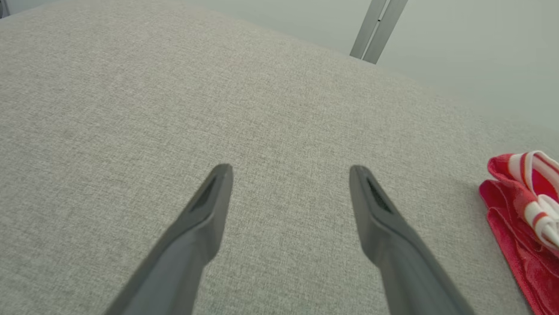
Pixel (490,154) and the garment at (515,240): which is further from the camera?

Pixel (490,154).

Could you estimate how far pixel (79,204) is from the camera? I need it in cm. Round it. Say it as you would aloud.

Seventeen centimetres.

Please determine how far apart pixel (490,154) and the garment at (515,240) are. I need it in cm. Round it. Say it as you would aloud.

Thirteen centimetres.

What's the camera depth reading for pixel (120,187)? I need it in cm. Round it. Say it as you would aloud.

Eighteen centimetres.

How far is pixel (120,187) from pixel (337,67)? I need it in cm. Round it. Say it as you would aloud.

Twenty-nine centimetres.

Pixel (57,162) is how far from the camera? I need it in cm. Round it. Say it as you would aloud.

Eighteen centimetres.

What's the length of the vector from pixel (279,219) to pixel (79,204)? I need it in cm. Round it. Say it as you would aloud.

Twelve centimetres.

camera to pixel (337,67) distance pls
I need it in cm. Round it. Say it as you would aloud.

Thirty-seven centimetres.

